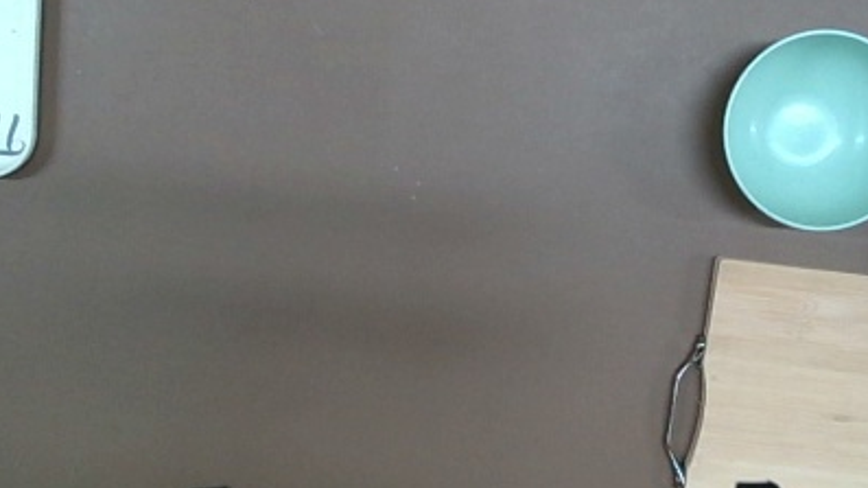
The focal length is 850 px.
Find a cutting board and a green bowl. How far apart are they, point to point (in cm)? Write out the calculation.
Cutting board: pixel (840, 399), depth ≈ 61.9 cm
Green bowl: pixel (823, 125), depth ≈ 60.1 cm
Gap in the image plane ≈ 20.0 cm
Depth gap = 61.9 − 60.1 = 1.8 cm
Total distance = √(gap in the image plane² + depth gap²) = √(20.0² + 1.8²) = 20.1 cm
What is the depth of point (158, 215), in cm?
62.2
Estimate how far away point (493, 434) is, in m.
0.63
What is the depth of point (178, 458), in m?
0.64
